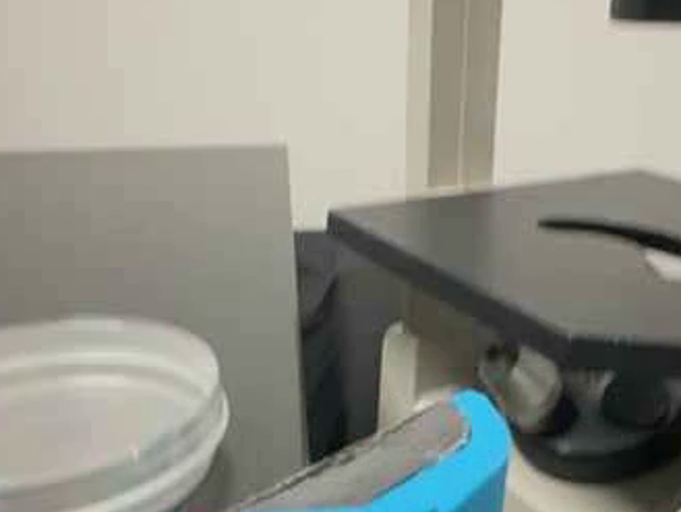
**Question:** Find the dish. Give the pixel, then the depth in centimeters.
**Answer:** column 21, row 423, 24.9 cm

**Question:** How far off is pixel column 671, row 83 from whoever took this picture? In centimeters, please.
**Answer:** Pixel column 671, row 83 appears at a camera distance of 100.8 cm.

